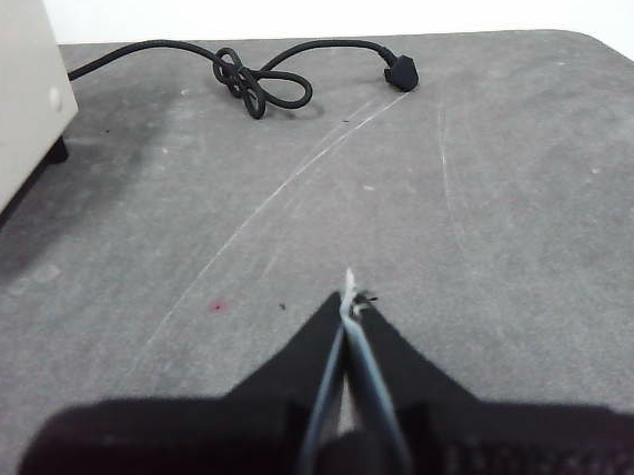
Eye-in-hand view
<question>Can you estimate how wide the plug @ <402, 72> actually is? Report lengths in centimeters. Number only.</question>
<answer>3.4</answer>
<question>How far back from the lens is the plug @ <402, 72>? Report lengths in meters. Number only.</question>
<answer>0.536</answer>
